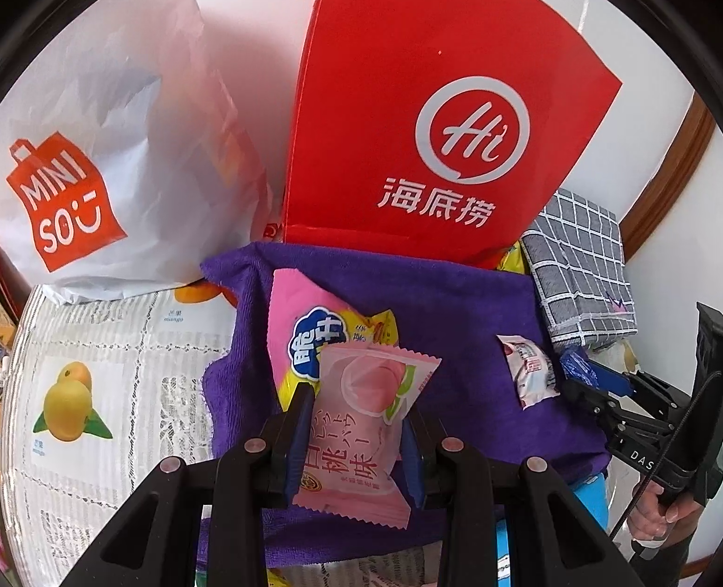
> Looking at this photo, what's the depth of the spot at <463, 540> in centimetres?
Estimated at 3.8 cm.
> Taking depth into account, what's the distance between the spot at <327, 186> and the spot at <105, 343> in centimetres?
About 20.5 cm apart.
> Determine whether the spot at <149, 403> or the spot at <571, 176> is closer to the camera.
The nearer one is the spot at <149, 403>.
> What's the z-distance of the spot at <327, 186> from the camera in centimetres?
The camera is 18.0 cm from the spot at <327, 186>.
